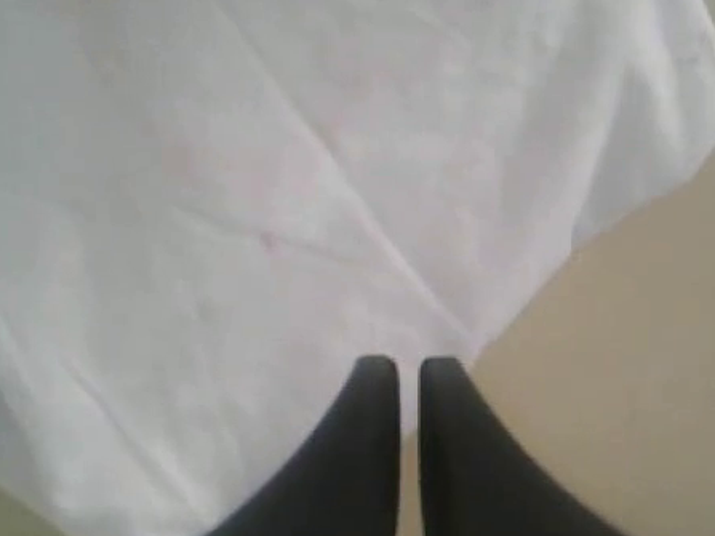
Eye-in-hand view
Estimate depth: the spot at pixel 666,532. about 27.0 cm
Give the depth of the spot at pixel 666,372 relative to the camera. about 26.6 cm
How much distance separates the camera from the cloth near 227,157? about 22.2 cm
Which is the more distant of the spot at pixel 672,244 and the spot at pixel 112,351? the spot at pixel 672,244
